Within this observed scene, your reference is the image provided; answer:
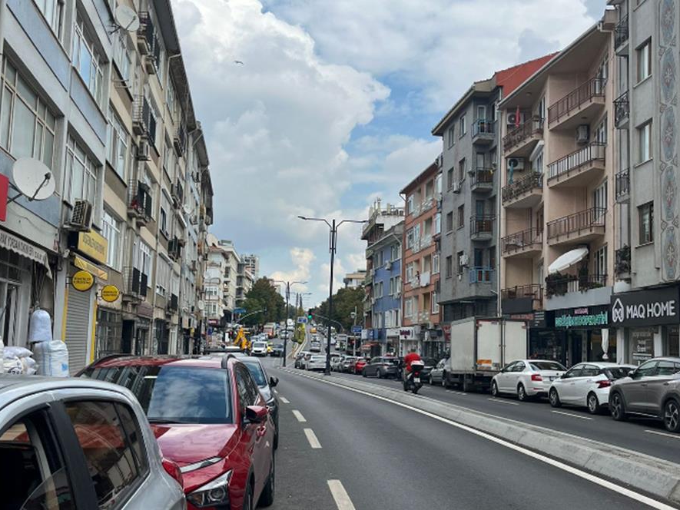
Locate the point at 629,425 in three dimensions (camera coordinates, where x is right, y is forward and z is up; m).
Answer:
(6.80, 17.63, -4.01)

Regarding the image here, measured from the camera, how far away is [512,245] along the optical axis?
42134 millimetres

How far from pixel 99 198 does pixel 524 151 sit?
26837 mm

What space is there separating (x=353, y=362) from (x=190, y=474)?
53.0 m

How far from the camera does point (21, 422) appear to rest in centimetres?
257

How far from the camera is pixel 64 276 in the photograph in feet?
62.3

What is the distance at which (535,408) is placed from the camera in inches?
893

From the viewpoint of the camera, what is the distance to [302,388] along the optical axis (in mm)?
29743

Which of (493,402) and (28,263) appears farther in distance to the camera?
(493,402)

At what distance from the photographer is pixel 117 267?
88.8 feet

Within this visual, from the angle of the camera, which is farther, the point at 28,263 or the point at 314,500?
the point at 28,263

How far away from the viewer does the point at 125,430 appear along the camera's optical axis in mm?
3623

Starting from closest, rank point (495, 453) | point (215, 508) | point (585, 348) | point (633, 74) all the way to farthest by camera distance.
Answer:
1. point (215, 508)
2. point (495, 453)
3. point (633, 74)
4. point (585, 348)

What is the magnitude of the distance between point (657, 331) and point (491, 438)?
624 inches

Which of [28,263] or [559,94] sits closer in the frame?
[28,263]

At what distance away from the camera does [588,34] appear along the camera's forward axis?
3300 cm

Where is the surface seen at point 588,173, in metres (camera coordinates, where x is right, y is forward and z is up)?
(11.06, 33.41, 3.64)

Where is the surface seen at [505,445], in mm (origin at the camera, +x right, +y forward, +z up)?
(2760, 12571, -3178)

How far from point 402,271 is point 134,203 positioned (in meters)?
43.0

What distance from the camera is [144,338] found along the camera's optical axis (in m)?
35.5

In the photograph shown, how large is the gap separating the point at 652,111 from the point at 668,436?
15.0 meters

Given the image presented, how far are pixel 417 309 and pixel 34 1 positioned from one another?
4980 cm

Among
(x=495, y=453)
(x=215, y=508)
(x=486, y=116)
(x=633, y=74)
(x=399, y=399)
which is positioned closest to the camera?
(x=215, y=508)
